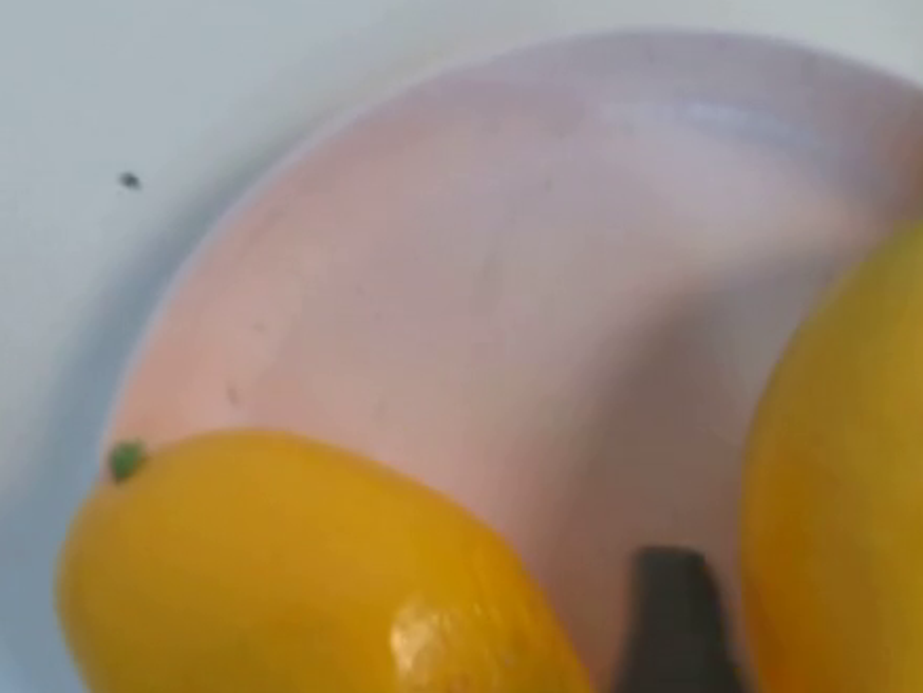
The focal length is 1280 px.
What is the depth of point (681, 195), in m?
0.206
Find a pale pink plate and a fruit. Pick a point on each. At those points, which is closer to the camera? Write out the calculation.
Pale pink plate: pixel (526, 284), depth ≈ 21.3 cm
Fruit: pixel (334, 679), depth ≈ 16.9 cm
Depths: 16.9 < 21.3
Closer to the camera: fruit
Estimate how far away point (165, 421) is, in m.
0.218
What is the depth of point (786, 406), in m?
0.171
